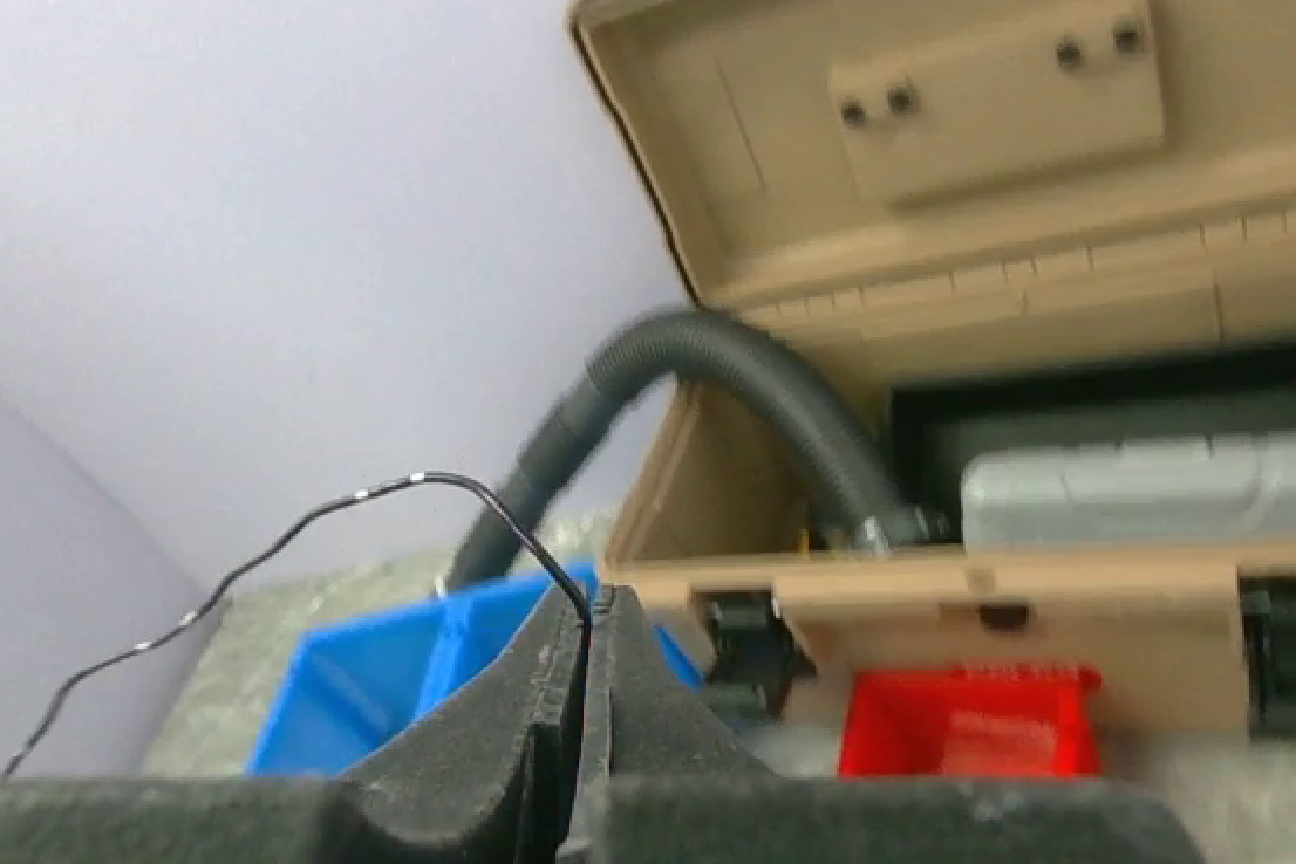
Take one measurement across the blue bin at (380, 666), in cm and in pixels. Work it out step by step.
Actual span ≈ 21.2 cm
Edge pixels: (256, 747), (506, 581)
Span in pixels = sqrt((506 - 256)^2 + (747 - 581)^2) = 300 px
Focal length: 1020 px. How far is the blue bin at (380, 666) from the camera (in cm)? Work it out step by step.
Depth = focal length * actual span / span in pixels = 1020 * 21.2 / 300 = 72.1 cm
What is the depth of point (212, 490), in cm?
101.1
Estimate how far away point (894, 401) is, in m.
0.67
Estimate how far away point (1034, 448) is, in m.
0.63
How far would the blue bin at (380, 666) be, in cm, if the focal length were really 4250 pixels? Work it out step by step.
Depth = focal length * actual span / span in pixels = 4250 * 21.2 / 300 = 300.3 cm
